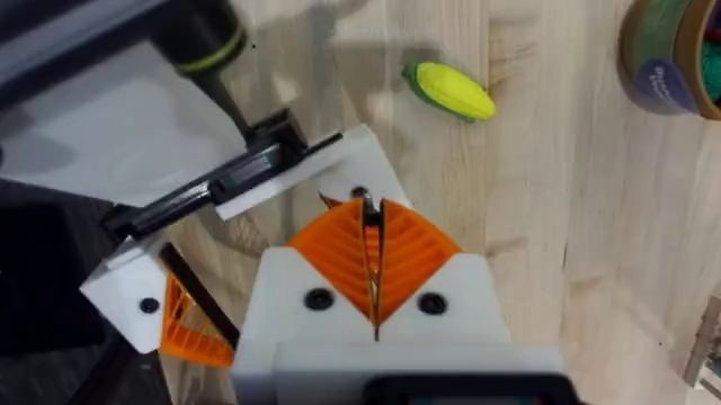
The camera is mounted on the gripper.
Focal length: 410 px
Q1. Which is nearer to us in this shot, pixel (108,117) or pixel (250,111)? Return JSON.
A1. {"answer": "pixel (108,117)"}

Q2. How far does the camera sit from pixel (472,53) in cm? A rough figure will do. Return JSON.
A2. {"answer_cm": 37}

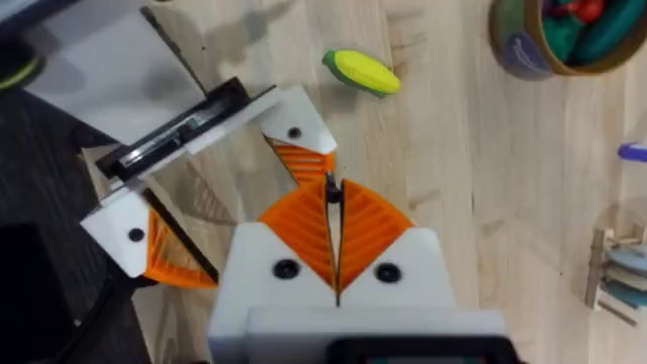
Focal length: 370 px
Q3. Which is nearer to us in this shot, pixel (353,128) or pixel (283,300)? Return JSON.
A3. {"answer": "pixel (283,300)"}

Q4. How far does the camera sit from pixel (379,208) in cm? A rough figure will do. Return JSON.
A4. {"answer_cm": 17}

